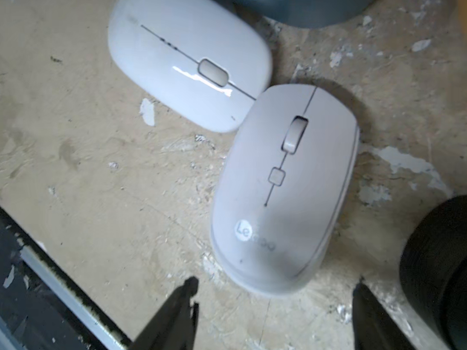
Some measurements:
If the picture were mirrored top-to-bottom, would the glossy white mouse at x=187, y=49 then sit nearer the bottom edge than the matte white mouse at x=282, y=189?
yes
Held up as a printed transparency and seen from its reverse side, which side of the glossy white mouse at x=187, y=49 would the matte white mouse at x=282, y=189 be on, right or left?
left
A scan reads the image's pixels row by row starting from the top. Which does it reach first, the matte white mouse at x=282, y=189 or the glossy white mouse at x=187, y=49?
the glossy white mouse
